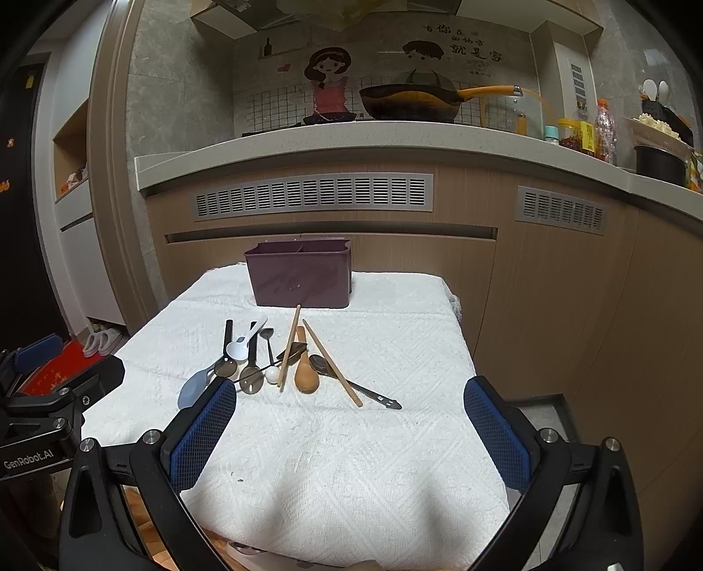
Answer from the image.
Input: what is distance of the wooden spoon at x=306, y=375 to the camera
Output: 322 millimeters
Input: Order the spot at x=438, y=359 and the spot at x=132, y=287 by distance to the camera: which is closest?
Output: the spot at x=438, y=359
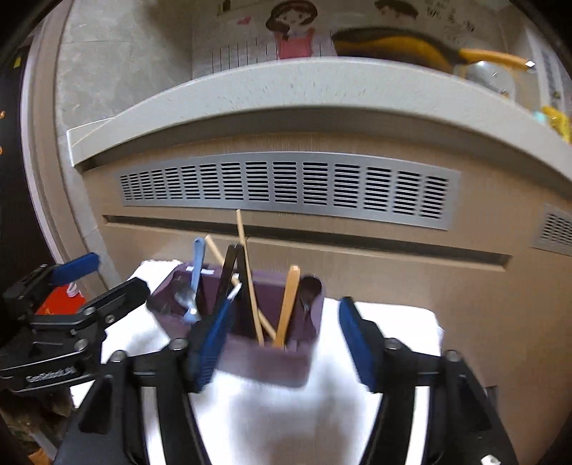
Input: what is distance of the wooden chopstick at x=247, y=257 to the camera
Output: 243 millimeters
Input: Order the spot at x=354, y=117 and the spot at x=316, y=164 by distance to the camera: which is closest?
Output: the spot at x=354, y=117
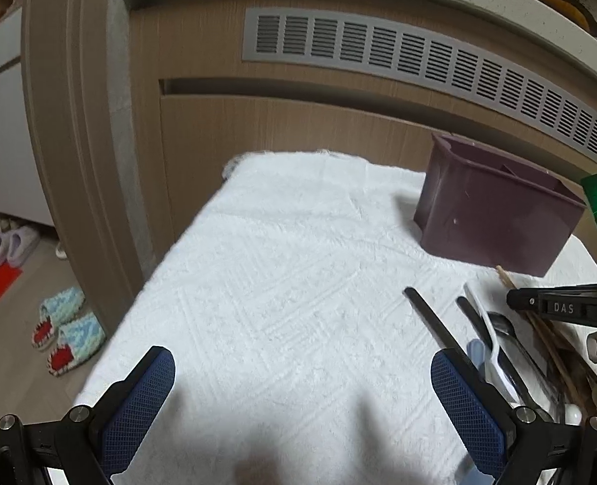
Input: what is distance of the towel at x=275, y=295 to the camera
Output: 224 millimeters
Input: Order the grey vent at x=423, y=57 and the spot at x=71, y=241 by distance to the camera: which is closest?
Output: the grey vent at x=423, y=57
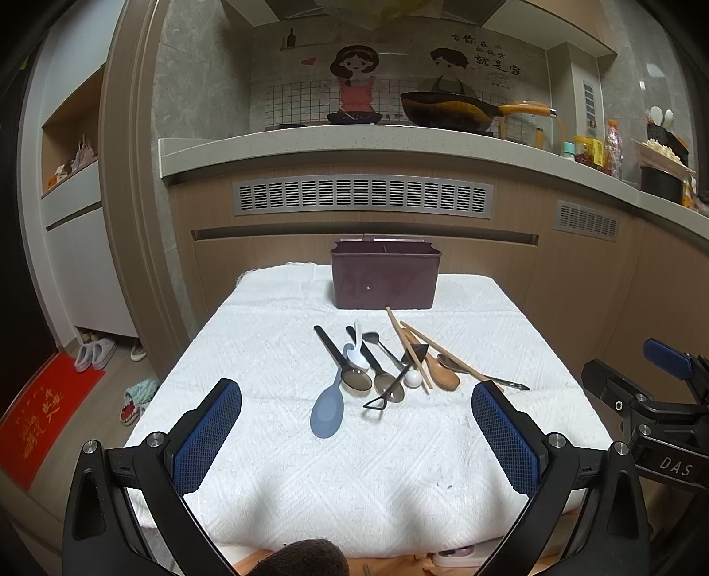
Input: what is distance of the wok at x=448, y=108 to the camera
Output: 593 millimeters
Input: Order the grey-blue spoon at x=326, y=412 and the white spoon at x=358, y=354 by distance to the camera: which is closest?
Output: the grey-blue spoon
